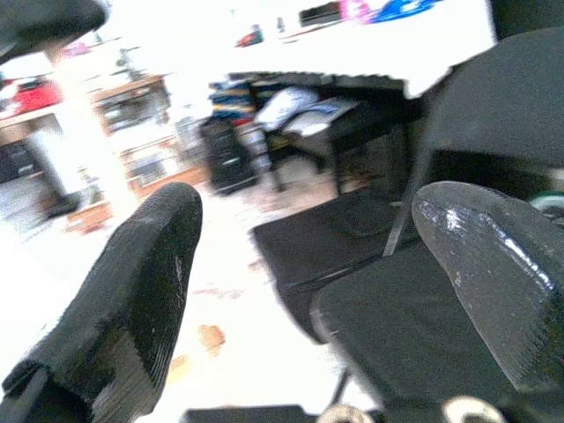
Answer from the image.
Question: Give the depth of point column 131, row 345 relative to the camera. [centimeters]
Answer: Approximately 6.2 cm.

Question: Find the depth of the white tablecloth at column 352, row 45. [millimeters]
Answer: Approximately 978 mm.

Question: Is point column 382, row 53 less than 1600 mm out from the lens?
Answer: Yes.

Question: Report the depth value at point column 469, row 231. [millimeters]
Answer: Approximately 81 mm.

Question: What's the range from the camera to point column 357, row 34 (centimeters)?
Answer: Approximately 95.2 cm.

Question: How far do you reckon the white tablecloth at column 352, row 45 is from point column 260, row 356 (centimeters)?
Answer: Approximately 91.3 cm.

